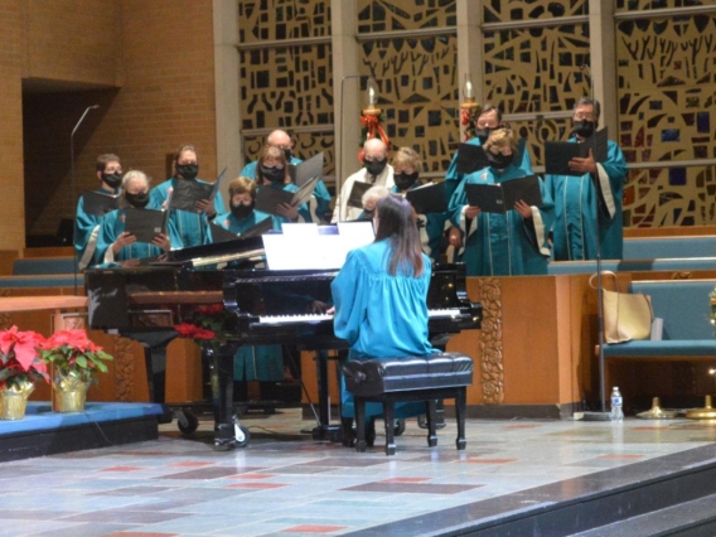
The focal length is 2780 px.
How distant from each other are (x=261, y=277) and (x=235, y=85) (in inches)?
620

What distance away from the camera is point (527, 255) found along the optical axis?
19298mm

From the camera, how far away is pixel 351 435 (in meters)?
15.2

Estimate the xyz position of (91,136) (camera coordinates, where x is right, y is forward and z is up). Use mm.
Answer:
(-2982, 31143, 1473)

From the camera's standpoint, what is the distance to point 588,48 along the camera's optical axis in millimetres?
27678

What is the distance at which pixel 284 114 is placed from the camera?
1192 inches

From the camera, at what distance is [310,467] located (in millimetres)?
13548

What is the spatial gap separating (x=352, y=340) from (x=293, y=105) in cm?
1600

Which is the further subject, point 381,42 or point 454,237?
point 381,42

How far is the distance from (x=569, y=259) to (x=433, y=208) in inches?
123

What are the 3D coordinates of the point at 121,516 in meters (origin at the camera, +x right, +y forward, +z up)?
(-0.92, 10.87, -0.97)

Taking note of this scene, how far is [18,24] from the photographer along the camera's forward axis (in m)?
28.6

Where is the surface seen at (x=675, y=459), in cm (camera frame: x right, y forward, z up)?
(150, 1316, -90)

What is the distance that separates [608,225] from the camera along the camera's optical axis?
19.9 m

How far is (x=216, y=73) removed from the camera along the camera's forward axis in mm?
29975

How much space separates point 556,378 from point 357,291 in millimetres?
3572

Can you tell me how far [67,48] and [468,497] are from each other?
19.0 metres

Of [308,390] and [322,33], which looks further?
[322,33]

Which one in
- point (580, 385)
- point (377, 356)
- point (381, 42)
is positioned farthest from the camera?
point (381, 42)

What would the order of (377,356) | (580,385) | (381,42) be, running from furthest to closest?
(381,42)
(580,385)
(377,356)

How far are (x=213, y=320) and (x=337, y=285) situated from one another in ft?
2.59

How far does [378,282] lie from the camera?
14.2 metres

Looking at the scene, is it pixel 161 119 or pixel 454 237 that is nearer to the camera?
pixel 454 237
